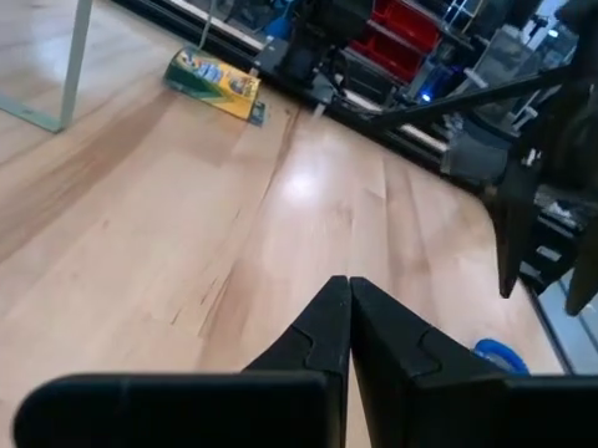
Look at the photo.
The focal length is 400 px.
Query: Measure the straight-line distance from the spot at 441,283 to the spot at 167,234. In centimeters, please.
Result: 26.7cm
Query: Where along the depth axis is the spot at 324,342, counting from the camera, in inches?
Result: 2.7in
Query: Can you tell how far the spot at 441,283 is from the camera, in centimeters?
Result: 39.9cm
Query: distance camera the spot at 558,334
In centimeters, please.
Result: 42.9cm
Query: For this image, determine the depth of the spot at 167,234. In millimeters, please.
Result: 283mm
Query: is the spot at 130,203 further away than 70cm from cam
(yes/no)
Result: No
